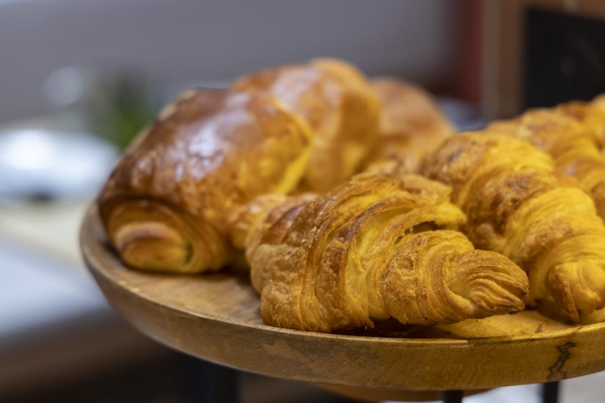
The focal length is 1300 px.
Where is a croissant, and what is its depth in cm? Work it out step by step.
Position in the image: (376, 258)
Edge pixels: (246, 253), (526, 276)
Size in pixels = √((526 − 246)² + (276 − 253)²) = 281 px
True size ≈ 11.5 cm
Distance from the camera = focal length × true size ÷ size in pixels = 1300 × 11.5 ÷ 281 = 53.2 cm
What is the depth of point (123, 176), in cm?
64.1
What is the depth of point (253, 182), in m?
0.642
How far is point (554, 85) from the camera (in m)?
0.753
